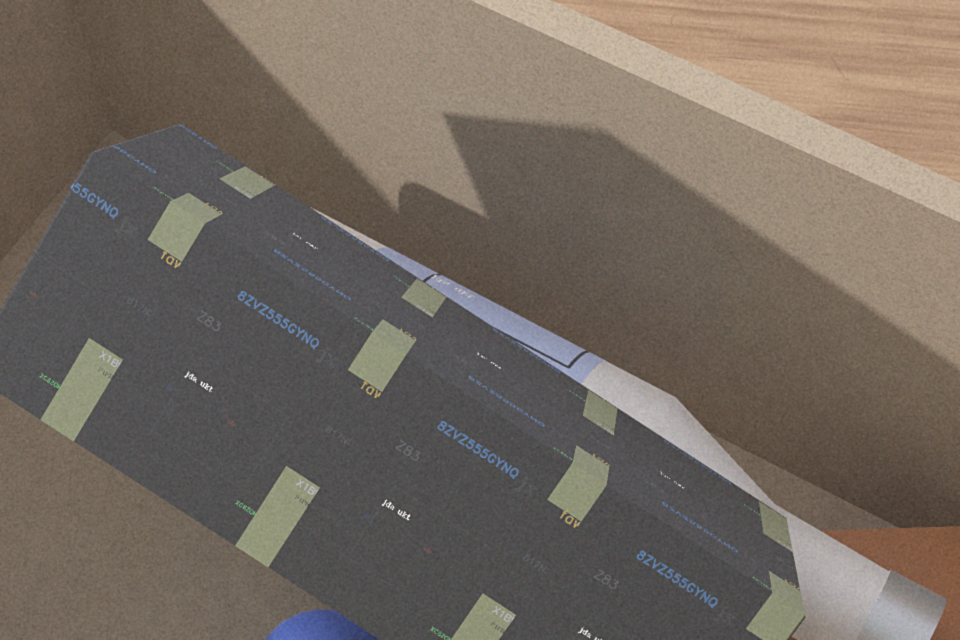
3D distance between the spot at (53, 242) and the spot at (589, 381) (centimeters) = 16
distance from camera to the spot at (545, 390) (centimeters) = 44
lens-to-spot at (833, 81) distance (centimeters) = 66
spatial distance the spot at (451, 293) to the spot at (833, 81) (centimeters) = 23
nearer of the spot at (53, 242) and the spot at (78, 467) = spot at (53, 242)
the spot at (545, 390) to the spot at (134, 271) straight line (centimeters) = 11
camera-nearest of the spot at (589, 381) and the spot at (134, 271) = spot at (134, 271)
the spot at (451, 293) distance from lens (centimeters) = 51
